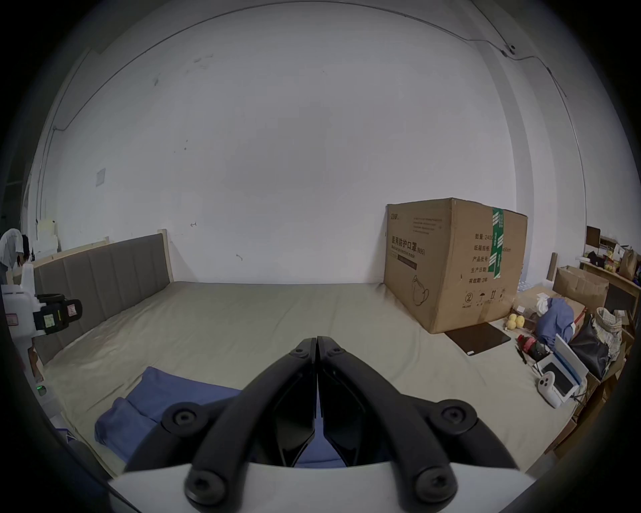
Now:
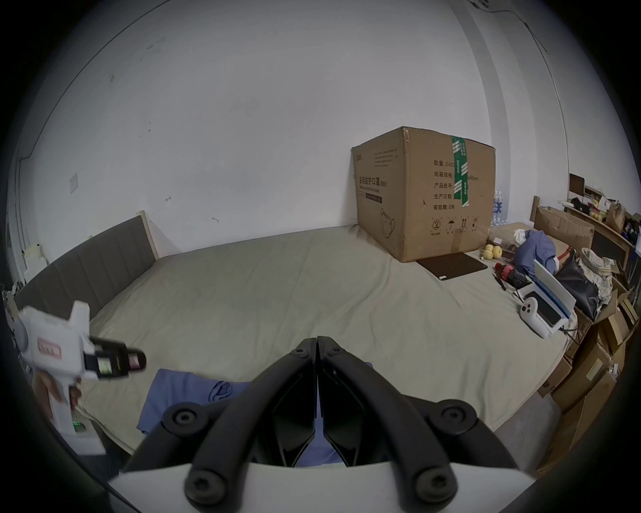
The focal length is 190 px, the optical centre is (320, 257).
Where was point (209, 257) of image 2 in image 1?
[229, 296]
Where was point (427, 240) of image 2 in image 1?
[457, 312]
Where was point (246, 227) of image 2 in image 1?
[270, 271]
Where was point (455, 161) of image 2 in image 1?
[493, 234]
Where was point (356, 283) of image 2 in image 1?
[387, 355]
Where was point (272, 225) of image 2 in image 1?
[298, 273]
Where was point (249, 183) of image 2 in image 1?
[280, 227]
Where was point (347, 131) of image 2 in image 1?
[385, 187]
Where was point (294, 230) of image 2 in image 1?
[319, 282]
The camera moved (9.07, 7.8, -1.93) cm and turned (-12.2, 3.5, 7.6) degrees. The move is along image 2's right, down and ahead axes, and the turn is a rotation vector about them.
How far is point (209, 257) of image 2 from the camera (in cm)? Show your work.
Same point in image 1: (229, 296)
Lens distortion: too large to triangulate
Estimated depth: about 95.0 cm
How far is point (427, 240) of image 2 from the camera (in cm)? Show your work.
Same point in image 1: (457, 312)
Lens distortion: too large to triangulate
Estimated depth: about 66.6 cm
